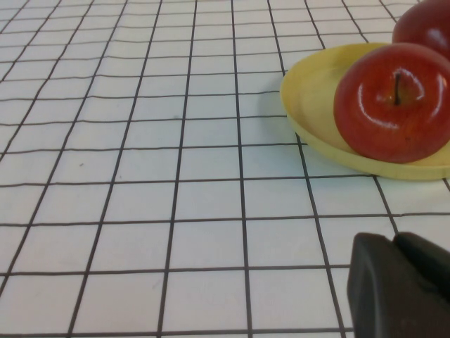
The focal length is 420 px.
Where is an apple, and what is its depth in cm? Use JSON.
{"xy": [392, 95], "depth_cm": 26.6}
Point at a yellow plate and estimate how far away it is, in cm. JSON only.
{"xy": [310, 84], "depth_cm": 39.3}
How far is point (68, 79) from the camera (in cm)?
42.7
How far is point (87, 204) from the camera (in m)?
0.30
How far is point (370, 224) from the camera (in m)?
0.27
